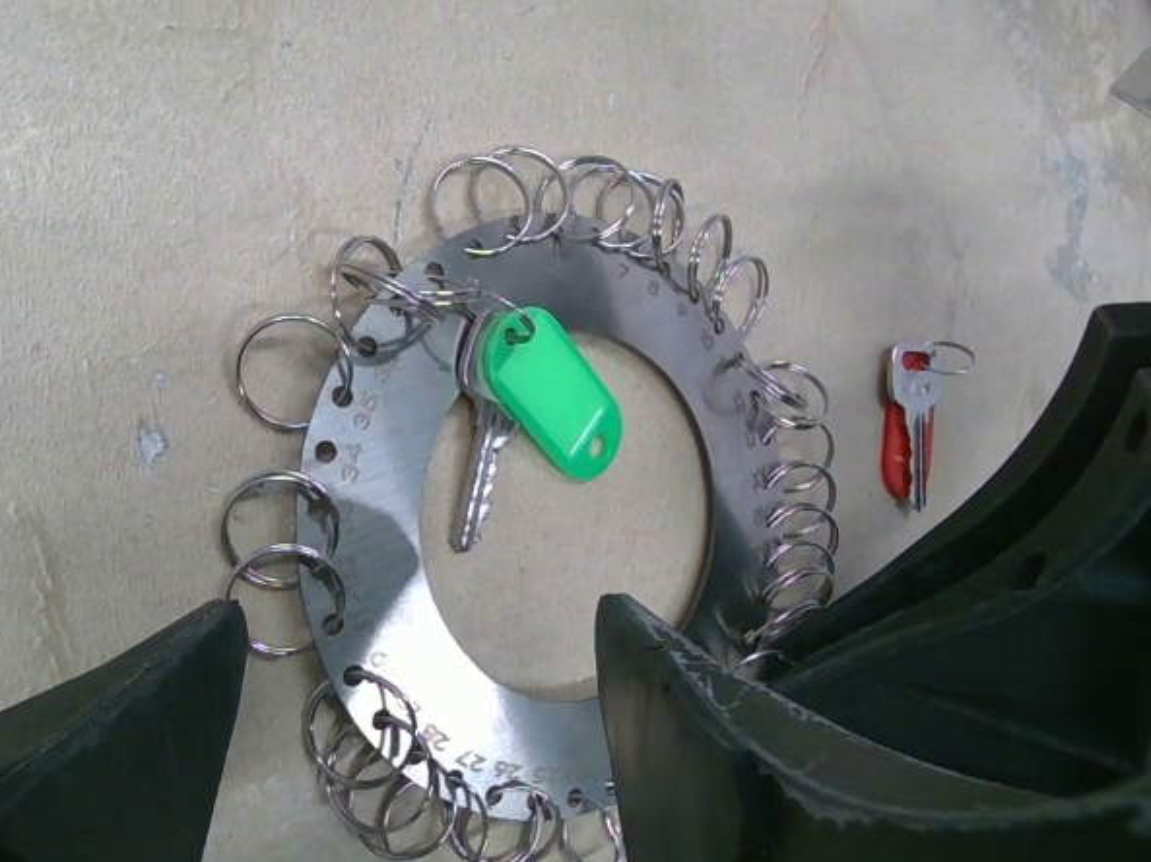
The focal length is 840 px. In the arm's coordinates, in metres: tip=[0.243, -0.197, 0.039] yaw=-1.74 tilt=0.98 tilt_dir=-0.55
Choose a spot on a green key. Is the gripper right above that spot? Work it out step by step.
Green key: at (546, 387)
Where the gripper would land: (361, 601)
Offset right in the picture ≈ 0.040 m
Offset up in the picture ≈ 0.046 m
Picture right, in the arm's axes = (cos(yaw), sin(yaw)) = (cos(-1.74), sin(-1.74)) = (-0.168, -0.986)
Picture up, in the arm's axes = (-sin(yaw), cos(yaw)) = (0.986, -0.168)
Move = offset right × picture right + offset up × picture up = 0.040 × (-0.168, -0.986) + 0.046 × (0.986, -0.168) = (0.039, -0.047) m
New position = tip + move = (0.243, -0.197) + (0.039, -0.047) = (0.282, -0.244) m
Distance to move = √(0.039² + (-0.047)²) = 0.061 m
Lined up (within 0.02 m)? 0.061 ≥ 0.02, so no
